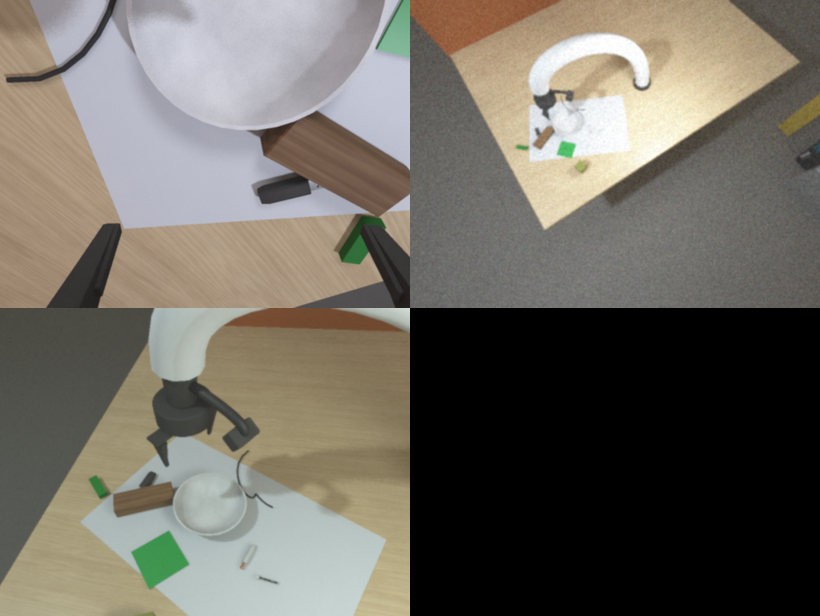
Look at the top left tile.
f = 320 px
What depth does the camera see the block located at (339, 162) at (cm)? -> 22.5 centimetres
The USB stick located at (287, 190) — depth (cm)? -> 26.1 centimetres
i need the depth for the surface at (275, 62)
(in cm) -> 20.6 centimetres
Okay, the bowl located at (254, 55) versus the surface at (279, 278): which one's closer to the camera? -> The bowl located at (254, 55)
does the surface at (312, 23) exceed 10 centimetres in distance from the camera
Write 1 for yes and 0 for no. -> 1
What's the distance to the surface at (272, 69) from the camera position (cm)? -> 20.7 centimetres
